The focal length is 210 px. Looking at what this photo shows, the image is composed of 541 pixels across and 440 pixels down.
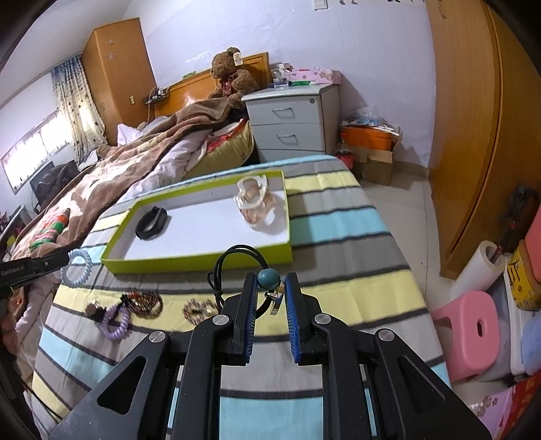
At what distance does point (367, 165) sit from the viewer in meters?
1.04

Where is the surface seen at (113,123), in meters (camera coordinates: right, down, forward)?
(-1.711, -1.146, 1.606)

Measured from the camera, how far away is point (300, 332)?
7.1 cm

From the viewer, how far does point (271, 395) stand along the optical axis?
12.2 cm

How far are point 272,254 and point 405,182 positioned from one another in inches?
49.11

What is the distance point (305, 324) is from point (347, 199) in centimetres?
23.4

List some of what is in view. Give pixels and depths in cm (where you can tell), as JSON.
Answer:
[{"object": "gold brooch", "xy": [200, 310], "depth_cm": 19.0}, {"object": "pink stool", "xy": [473, 325]}, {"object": "teal bead", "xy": [268, 278], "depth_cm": 12.0}, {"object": "purple spiral tie", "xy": [116, 320]}, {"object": "box", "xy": [202, 262], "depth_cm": 21.3}, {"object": "dark bead bracelet", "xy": [145, 301]}]

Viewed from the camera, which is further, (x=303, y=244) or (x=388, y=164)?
(x=388, y=164)

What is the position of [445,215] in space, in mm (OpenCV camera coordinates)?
(765, -53, 663)

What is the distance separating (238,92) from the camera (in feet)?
3.22

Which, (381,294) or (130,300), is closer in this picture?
(381,294)

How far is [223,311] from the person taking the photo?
0.281ft

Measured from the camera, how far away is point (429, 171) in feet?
3.31

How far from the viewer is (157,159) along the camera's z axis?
0.73m

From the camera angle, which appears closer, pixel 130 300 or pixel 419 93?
pixel 130 300

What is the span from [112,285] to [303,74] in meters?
1.25

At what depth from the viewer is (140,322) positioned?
18.7cm

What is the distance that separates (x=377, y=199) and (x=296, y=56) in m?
1.01
